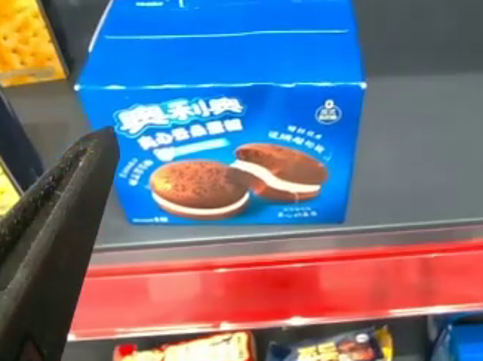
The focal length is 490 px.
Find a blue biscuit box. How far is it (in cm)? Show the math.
Pixel: (224, 85)
Edge pixels: (80, 99), (362, 99)
Size in the image = 362 - 80 = 282 px
Actual size ≈ 10.7 cm
Depth = focal length × actual size / size in the image = 490 × 10.7 / 282 = 18.6 cm
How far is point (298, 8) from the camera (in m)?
0.210
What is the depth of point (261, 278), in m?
0.230
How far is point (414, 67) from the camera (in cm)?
32.0
